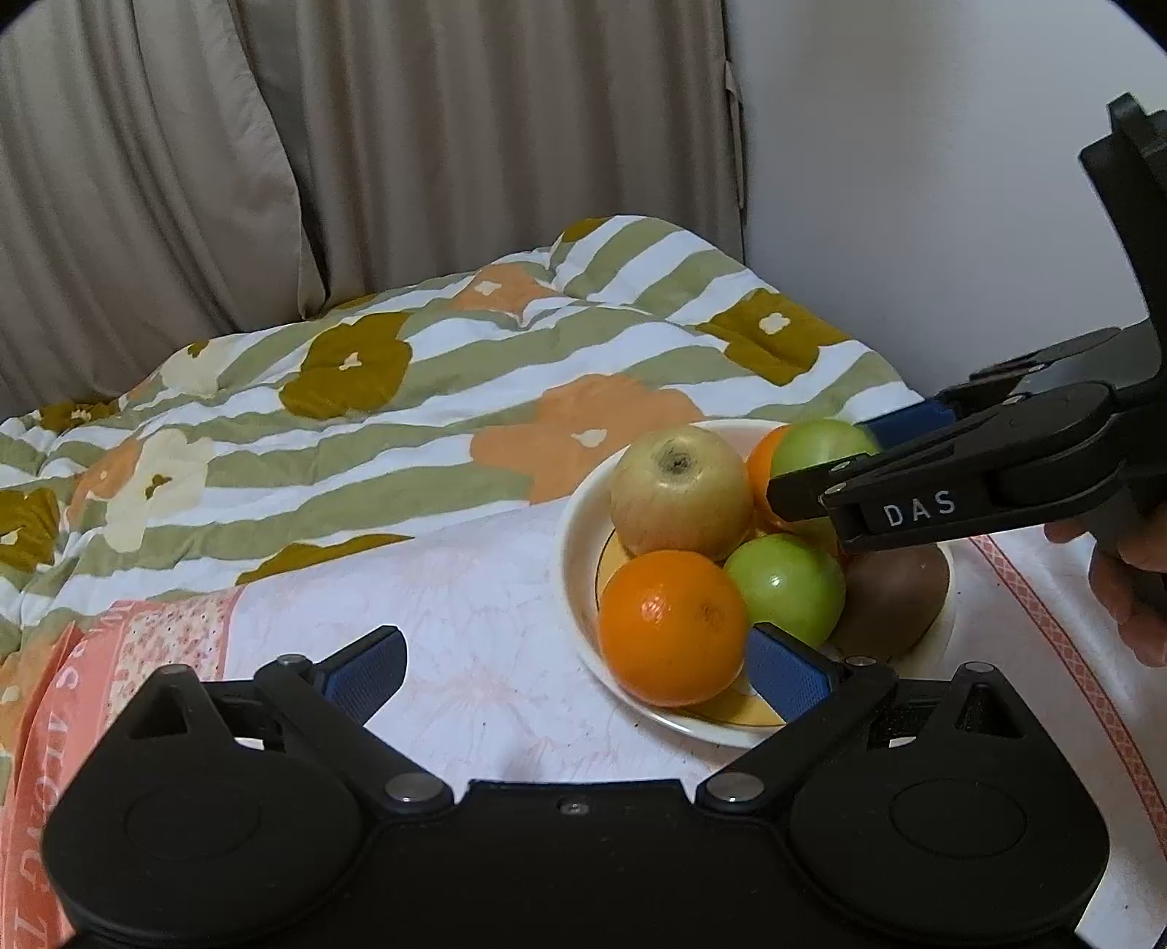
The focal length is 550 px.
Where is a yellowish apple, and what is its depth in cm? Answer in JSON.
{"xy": [679, 491], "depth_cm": 24.6}
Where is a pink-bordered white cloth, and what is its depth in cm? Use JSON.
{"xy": [453, 606], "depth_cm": 28.4}
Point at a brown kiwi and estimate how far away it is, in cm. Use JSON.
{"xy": [898, 596], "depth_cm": 20.5}
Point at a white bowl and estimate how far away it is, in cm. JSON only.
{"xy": [577, 533], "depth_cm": 27.5}
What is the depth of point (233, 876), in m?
0.039
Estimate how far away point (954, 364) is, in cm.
75.5
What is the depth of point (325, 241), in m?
1.003
